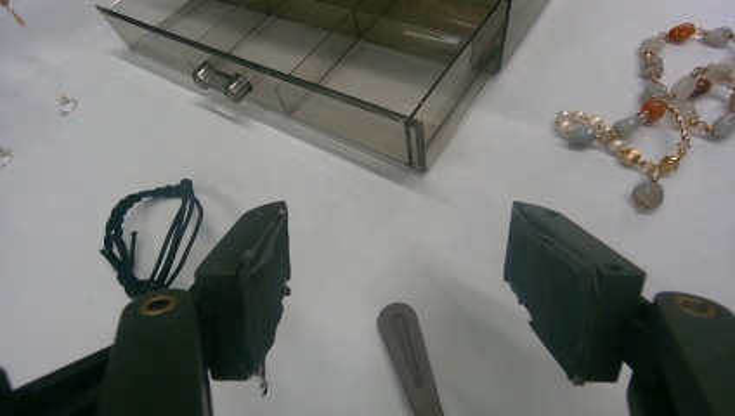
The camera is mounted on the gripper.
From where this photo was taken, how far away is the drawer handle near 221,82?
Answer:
18.9 centimetres
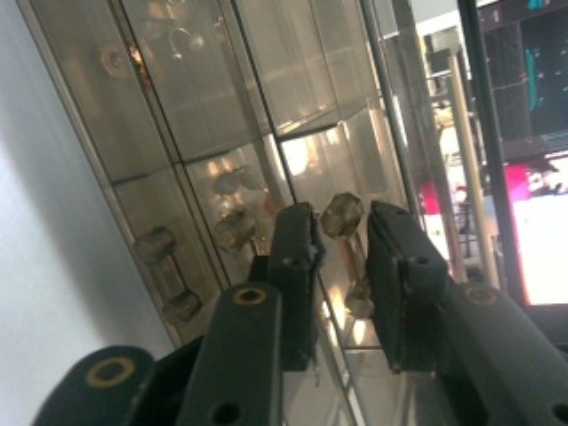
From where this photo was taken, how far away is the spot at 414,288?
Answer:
7.2 centimetres
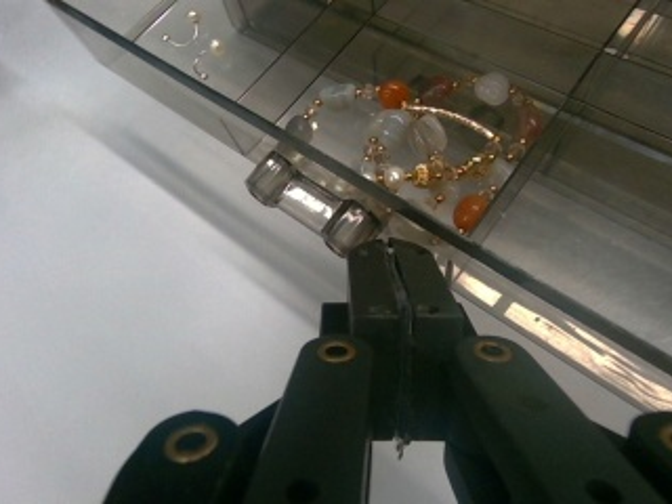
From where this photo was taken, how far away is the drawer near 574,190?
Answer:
15.3 centimetres
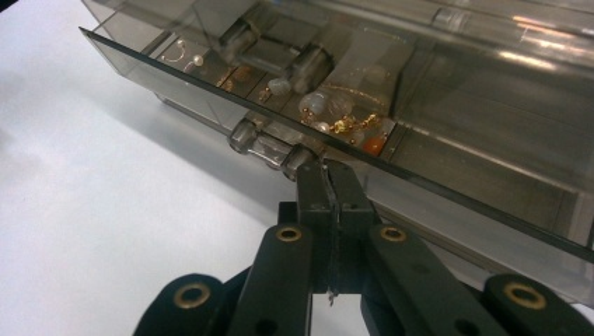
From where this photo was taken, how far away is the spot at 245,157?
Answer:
17.6 centimetres
